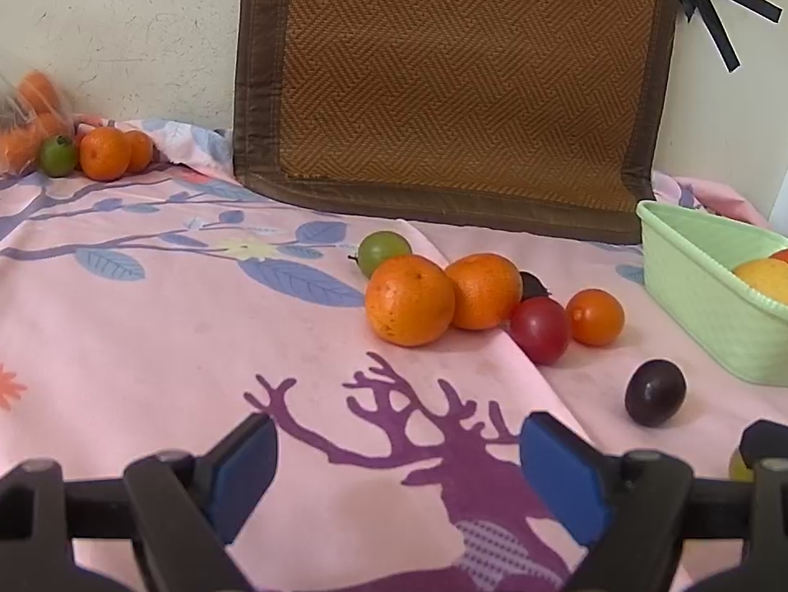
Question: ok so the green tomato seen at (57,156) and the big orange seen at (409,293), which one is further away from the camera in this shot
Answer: the green tomato

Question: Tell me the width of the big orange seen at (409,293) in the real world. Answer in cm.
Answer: 3.7 centimeters

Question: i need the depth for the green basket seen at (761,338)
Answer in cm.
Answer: 28.0 centimeters

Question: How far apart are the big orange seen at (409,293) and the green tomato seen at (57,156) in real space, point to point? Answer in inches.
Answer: 10.6 inches

